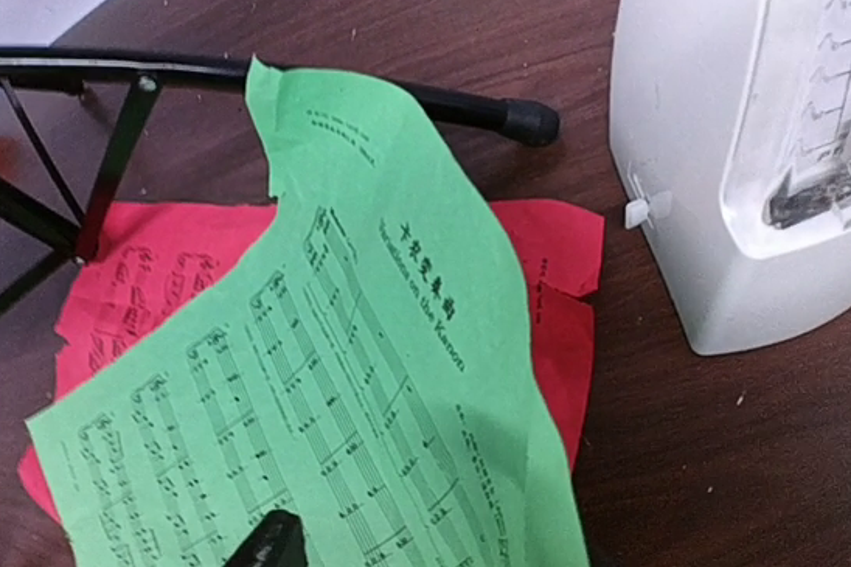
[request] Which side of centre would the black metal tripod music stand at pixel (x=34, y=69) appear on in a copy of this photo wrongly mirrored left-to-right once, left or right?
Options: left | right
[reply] right
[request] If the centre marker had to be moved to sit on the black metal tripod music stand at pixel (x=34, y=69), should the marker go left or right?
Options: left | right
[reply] left
